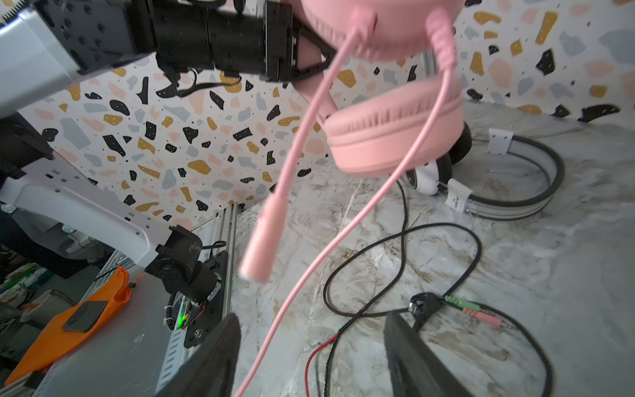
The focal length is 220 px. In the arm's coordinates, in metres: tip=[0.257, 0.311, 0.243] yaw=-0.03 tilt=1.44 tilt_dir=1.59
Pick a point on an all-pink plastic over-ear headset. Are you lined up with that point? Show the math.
All-pink plastic over-ear headset: at (389, 134)
Where the gripper would land if it went straight down: (310, 323)
Gap right in the image ≈ 0.062 m
Gap up in the image ≈ 0.085 m
Image right, in the arm's axes = (cos(yaw), sin(yaw)) = (cos(-0.03), sin(-0.03)) = (1.000, -0.030)
Image up, in the arm's axes = (-sin(yaw), cos(yaw)) = (0.030, 1.000)
Move = gap right × image right + gap up × image up = 0.062 × (1.000, -0.030) + 0.085 × (0.030, 1.000) = (0.065, 0.083) m
Target = tip + move = (0.257, 0.311) + (0.065, 0.083) = (0.322, 0.394) m
Distance to move = √(0.065² + 0.083²) = 0.105 m
Lined up (within 0.02 m)? 0.105 ≥ 0.02, so no
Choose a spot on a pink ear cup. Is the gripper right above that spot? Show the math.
Pink ear cup: at (400, 39)
Where the gripper would land if it went straight down: (310, 323)
Gap right in the image ≈ 0.077 m
Gap up in the image ≈ 0.085 m
Image right, in the arm's axes = (cos(yaw), sin(yaw)) = (cos(-0.03), sin(-0.03)) = (1.000, -0.030)
Image up, in the arm's axes = (-sin(yaw), cos(yaw)) = (0.030, 1.000)
Move = gap right × image right + gap up × image up = 0.077 × (1.000, -0.030) + 0.085 × (0.030, 1.000) = (0.080, 0.083) m
Target = tip + move = (0.257, 0.311) + (0.080, 0.083) = (0.337, 0.394) m
Distance to move = √(0.080² + 0.083²) = 0.115 m
Lined up (within 0.02 m)? 0.115 ≥ 0.02, so no
